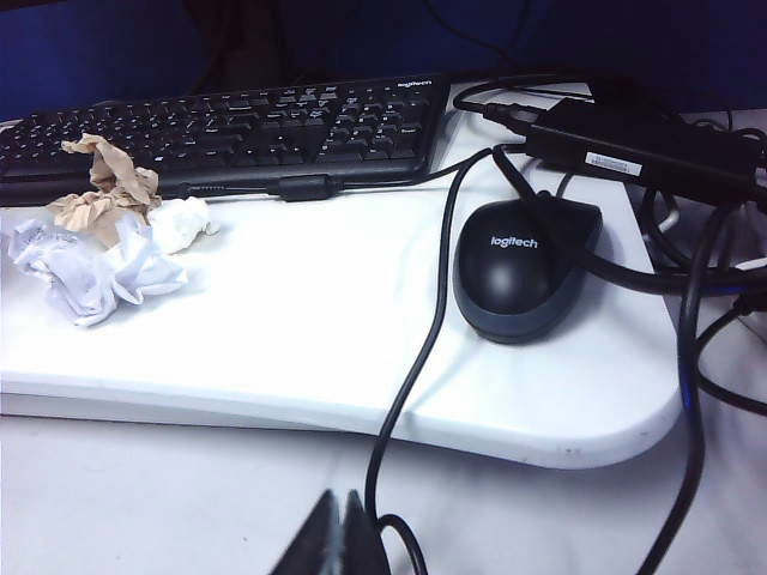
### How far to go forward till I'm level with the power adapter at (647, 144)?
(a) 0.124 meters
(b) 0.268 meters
(b) 0.268 meters

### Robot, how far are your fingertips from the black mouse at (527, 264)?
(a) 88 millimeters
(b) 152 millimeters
(b) 152 millimeters

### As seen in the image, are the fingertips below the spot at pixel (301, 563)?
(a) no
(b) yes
(a) no

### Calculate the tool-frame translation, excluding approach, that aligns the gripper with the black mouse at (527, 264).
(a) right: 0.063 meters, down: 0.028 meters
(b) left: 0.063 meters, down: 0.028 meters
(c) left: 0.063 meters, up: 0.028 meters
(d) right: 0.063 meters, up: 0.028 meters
(a) right: 0.063 meters, down: 0.028 meters

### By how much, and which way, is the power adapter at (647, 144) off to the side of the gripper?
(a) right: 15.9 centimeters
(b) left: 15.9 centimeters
(a) right: 15.9 centimeters

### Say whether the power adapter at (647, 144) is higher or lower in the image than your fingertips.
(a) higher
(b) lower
(a) higher

